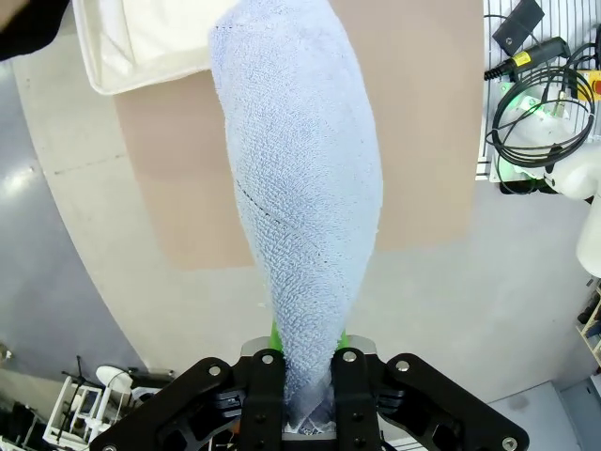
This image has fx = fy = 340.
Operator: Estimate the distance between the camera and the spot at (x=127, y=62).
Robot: 0.39 meters.
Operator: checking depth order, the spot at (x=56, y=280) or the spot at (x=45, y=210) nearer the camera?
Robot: The spot at (x=45, y=210).
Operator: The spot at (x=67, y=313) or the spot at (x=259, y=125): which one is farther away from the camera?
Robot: The spot at (x=67, y=313).
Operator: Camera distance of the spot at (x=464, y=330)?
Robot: 2.14 meters.
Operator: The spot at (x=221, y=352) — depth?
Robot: 2.17 meters.
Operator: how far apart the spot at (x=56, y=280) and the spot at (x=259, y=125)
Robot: 2.38 meters.
